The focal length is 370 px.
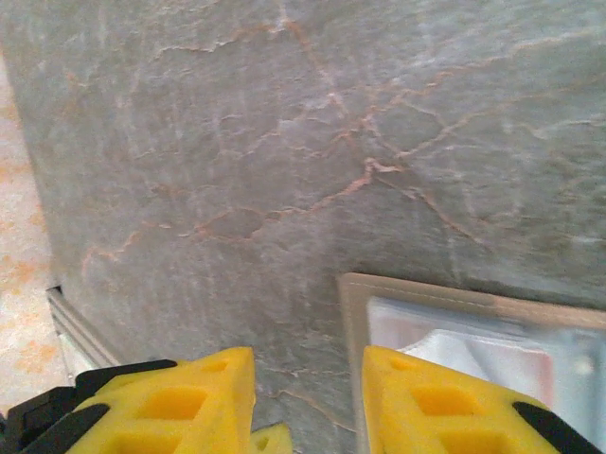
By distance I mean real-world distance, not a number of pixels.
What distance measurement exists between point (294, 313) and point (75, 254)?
1.088ft

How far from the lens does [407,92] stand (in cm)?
11.8

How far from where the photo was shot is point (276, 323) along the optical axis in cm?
19.6

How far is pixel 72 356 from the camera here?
53.3 cm

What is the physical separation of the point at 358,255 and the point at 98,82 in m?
0.227

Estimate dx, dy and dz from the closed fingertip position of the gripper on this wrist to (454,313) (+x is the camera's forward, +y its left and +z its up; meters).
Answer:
(0.033, -0.051, 0.004)

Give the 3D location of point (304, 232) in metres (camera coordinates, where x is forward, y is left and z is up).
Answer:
(0.164, 0.001, -0.004)

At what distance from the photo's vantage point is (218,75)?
17.4 cm

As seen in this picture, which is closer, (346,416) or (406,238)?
(406,238)

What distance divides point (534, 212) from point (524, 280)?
0.070ft

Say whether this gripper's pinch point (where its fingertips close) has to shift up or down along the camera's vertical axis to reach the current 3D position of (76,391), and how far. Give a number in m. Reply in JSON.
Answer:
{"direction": "down", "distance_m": 0.030}

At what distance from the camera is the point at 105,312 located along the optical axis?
38.6cm

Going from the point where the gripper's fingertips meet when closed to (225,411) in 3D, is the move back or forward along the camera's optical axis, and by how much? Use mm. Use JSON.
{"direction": "back", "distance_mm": 28}

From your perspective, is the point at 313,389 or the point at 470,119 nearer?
the point at 470,119

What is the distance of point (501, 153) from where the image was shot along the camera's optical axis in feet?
0.344

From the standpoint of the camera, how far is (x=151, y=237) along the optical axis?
0.267 m

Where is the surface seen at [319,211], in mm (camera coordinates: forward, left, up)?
(155, -5, 5)

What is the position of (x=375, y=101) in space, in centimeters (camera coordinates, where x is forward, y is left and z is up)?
(12.6, -2.3, 4.2)

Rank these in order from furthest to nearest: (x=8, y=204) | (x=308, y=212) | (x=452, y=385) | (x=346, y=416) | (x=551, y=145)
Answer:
(x=8, y=204), (x=346, y=416), (x=308, y=212), (x=551, y=145), (x=452, y=385)

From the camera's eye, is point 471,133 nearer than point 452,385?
No

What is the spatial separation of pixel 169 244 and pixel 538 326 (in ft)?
0.708

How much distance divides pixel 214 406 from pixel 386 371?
3.5 centimetres

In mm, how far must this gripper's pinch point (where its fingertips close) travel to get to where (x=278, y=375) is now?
126

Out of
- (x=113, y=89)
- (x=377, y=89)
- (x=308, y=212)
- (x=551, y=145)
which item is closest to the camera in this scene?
(x=551, y=145)

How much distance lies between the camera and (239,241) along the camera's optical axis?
19.8cm

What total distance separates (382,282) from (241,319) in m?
0.104

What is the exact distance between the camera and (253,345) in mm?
216
